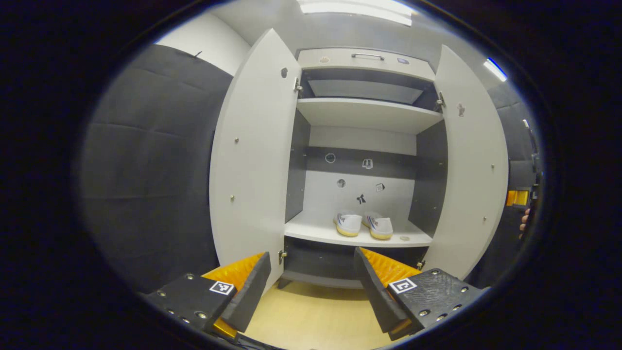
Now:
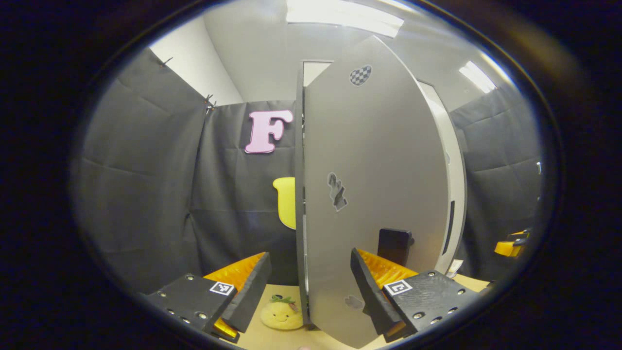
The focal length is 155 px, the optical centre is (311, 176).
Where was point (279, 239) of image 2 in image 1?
hidden
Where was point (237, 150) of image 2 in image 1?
hidden
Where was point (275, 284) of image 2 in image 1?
hidden
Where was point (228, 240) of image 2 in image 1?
hidden
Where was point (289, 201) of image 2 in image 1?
hidden
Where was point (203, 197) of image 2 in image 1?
hidden
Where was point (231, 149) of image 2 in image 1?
hidden
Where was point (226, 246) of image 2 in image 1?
hidden
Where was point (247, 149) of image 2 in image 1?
hidden
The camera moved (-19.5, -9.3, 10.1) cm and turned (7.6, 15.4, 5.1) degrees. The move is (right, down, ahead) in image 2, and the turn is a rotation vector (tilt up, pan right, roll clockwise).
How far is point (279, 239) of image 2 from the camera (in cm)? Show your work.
Match in image 1: hidden, so can't triangulate
Depth ≈ 80.4 cm
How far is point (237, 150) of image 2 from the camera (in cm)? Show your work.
Match in image 1: hidden, so can't triangulate
Depth ≈ 87.2 cm
